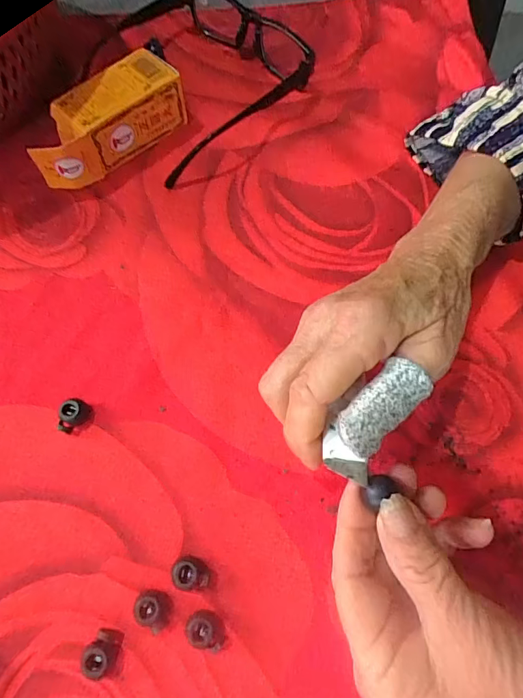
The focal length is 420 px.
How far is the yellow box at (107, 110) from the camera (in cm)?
29.6
